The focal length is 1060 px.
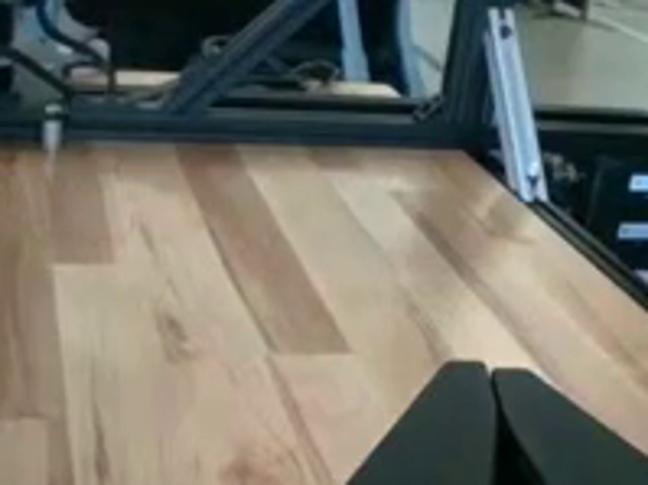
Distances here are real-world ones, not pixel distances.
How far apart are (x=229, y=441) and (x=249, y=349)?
72mm

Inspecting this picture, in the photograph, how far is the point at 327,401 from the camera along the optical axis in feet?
1.463

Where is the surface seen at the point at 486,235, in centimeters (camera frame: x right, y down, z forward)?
(10.0, -0.4, 63.7)

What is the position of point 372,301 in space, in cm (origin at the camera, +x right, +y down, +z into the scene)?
(2.6, 3.0, 53.9)

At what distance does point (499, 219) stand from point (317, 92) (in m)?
0.218

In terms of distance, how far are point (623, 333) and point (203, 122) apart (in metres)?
0.346

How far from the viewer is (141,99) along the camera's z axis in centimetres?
74.4

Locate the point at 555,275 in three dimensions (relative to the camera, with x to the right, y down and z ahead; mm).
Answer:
(133, 19, 597)

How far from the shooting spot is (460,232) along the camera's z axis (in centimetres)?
63.8

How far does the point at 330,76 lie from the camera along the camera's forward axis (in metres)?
0.842

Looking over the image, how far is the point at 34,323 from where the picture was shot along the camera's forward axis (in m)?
0.478

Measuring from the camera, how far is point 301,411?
438 millimetres

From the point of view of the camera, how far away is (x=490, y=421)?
9.0 centimetres

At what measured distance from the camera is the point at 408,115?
817 mm

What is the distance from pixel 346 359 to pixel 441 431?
39.5 centimetres

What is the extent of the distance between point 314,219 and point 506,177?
6.92 inches

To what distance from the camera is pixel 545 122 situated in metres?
0.879

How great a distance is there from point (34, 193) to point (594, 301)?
0.320 meters
